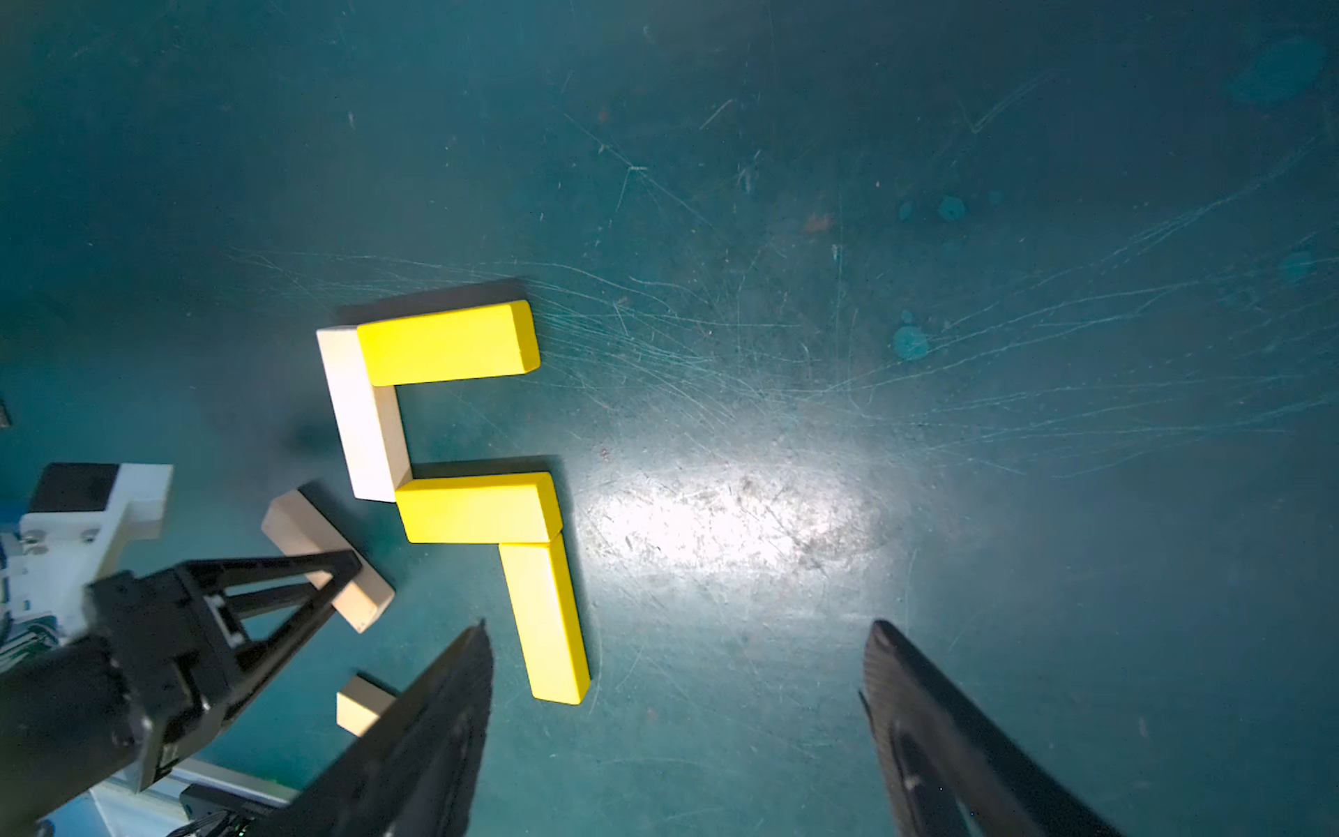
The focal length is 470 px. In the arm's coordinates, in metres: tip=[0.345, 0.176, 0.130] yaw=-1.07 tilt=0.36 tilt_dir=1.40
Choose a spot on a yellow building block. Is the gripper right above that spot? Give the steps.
Yellow building block: pixel (462, 510)
Where the gripper would land: (745, 465)
Gap right in the picture ~ -0.139 m
Gap up in the picture ~ -0.032 m
Picture right, in the arm's axes = (cos(yaw), sin(yaw)) = (cos(-1.07), sin(-1.07)) = (0.480, -0.877)
Picture up, in the arm's axes = (-sin(yaw), cos(yaw)) = (0.877, 0.480)
Move = gap right * picture right + gap up * picture up = -0.139 * (0.480, -0.877) + (-0.032) * (0.877, 0.480) = (-0.095, 0.107) m
Target = tip + move = (0.345, 0.176) + (-0.095, 0.107) = (0.250, 0.283) m
Length of the move = sqrt((-0.095)**2 + 0.107**2) = 0.143 m
Lined up (within 0.02 m)? 0.143 >= 0.02, so no
